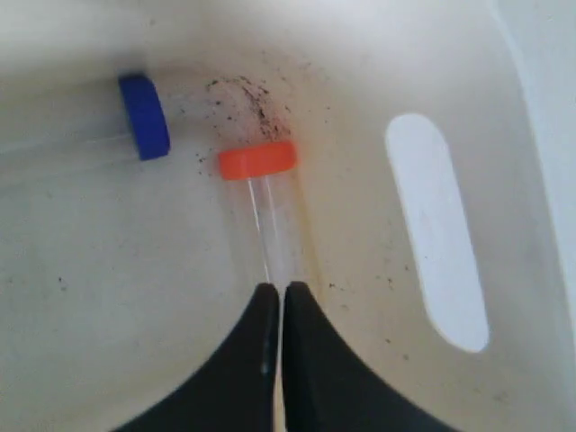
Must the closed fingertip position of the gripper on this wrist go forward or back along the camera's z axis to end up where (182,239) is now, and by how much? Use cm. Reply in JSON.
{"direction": "forward", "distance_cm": 9.5}

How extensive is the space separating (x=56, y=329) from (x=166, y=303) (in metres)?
0.047

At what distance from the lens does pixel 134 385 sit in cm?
21.0

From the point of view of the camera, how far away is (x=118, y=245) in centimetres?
20.5

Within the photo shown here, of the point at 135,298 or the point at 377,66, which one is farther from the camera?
the point at 135,298

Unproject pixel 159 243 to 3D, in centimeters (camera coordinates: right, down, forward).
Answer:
(-6.0, 2.2, 21.1)

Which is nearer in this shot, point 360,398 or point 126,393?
point 360,398

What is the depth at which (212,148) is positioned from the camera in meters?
0.218

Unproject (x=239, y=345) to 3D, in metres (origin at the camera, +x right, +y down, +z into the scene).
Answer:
(-0.009, 0.028, 0.085)

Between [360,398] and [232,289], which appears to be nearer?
[360,398]

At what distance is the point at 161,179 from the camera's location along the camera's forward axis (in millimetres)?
210

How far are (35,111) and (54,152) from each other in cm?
1.8

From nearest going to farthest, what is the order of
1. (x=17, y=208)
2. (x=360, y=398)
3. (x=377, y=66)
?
1. (x=360, y=398)
2. (x=377, y=66)
3. (x=17, y=208)

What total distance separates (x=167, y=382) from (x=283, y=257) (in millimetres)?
82

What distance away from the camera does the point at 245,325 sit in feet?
0.303

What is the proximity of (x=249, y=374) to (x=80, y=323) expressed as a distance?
0.508 feet

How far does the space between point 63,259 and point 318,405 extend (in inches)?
6.57

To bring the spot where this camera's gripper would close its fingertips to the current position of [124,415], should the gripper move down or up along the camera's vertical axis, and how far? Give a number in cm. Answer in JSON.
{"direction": "down", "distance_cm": 7.0}

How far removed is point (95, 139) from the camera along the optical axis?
0.199m

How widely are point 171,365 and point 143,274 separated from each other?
0.047 metres

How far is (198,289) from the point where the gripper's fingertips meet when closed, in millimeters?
109

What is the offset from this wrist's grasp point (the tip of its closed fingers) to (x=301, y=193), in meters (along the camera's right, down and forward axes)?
(0.008, -0.033, 0.095)

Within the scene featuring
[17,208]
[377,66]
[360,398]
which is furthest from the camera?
[17,208]

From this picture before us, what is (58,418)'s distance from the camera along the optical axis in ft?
0.653

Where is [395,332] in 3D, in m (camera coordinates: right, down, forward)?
(0.045, 0.056, 0.184)

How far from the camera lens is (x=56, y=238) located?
195 millimetres

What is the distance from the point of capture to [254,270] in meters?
0.229
